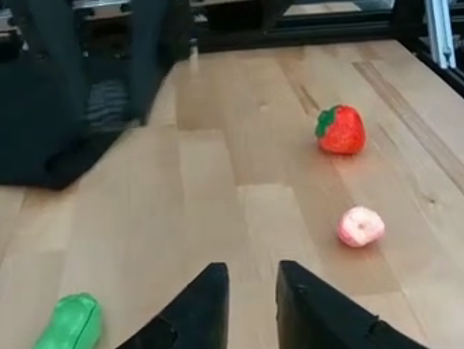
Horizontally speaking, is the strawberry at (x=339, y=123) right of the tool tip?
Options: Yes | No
Yes
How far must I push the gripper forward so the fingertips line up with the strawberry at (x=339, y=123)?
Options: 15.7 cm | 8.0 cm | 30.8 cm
30.8 cm
